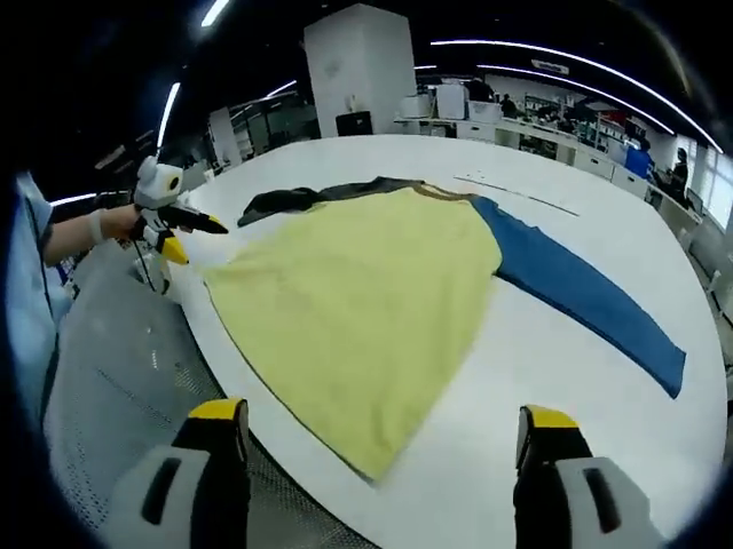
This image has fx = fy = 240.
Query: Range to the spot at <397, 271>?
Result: 25.9 centimetres
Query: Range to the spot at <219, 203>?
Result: 65.9 centimetres
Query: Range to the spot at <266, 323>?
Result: 23.9 centimetres
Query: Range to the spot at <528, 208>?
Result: 36.3 centimetres
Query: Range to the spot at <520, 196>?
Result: 40.3 centimetres
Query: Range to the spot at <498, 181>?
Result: 46.2 centimetres
